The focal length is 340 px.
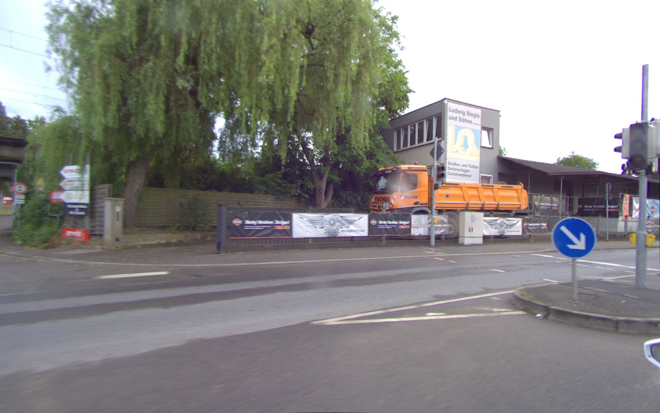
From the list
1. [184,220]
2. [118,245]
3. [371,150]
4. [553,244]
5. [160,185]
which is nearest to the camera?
[553,244]

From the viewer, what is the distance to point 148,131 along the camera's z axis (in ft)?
44.1

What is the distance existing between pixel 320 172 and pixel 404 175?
297 inches

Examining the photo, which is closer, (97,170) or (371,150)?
(97,170)

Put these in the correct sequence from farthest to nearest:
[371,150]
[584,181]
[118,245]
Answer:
[584,181]
[371,150]
[118,245]

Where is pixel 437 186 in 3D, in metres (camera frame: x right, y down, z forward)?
(4.31, -0.91, 13.91)

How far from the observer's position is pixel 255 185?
66.8 feet

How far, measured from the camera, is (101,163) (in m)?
13.5

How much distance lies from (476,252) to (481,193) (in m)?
5.77

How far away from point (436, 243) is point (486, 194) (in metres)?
5.18

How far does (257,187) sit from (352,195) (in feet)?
26.3

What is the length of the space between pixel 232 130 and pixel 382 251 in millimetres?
9939

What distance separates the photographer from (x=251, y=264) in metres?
8.54

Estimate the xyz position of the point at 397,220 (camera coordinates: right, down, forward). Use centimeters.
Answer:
(256, 44, 1338)

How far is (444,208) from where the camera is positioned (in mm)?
16841

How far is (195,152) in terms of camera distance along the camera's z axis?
18623 mm

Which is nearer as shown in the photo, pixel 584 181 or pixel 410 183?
pixel 410 183

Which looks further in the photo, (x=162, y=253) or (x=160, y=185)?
(x=160, y=185)

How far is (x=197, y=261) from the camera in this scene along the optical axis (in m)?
8.71

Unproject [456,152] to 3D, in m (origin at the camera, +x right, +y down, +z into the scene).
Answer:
(8.04, -3.52, 22.02)

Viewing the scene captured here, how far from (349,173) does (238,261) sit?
729 inches

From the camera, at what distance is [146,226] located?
15.1 m

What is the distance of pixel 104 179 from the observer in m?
13.9
